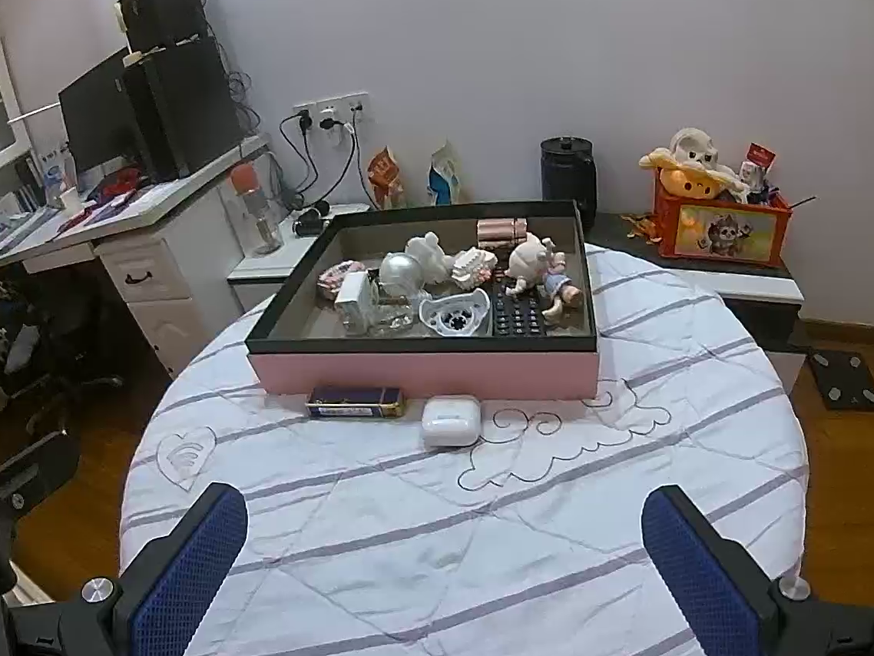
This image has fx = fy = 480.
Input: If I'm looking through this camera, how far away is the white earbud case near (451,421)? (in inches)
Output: 13.1 inches
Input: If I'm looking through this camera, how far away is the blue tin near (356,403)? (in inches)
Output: 14.4 inches
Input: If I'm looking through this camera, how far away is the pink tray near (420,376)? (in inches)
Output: 14.1 inches
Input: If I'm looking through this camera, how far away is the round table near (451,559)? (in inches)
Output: 10.5 inches
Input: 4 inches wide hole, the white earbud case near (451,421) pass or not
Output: yes
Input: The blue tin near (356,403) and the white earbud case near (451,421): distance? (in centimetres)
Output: 8.0 centimetres
